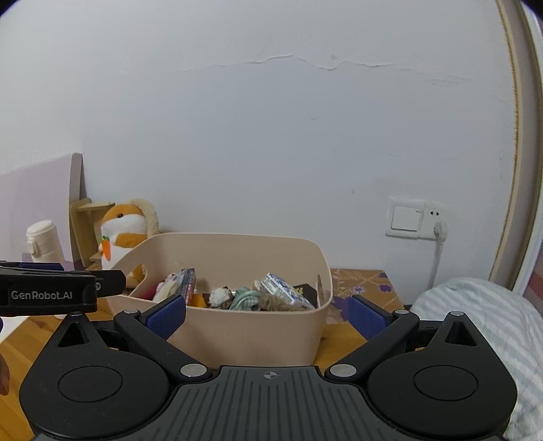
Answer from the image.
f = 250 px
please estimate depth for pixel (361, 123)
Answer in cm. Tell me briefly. Estimated at 45.7 centimetres.
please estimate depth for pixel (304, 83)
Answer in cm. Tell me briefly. Estimated at 43.9 centimetres.
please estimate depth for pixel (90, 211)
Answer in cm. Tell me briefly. Estimated at 55.2 centimetres.
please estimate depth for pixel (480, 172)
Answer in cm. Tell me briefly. Estimated at 44.8 centimetres.
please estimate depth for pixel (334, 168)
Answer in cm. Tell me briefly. Estimated at 49.8 centimetres.
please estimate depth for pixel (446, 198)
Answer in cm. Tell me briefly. Estimated at 48.7 centimetres.
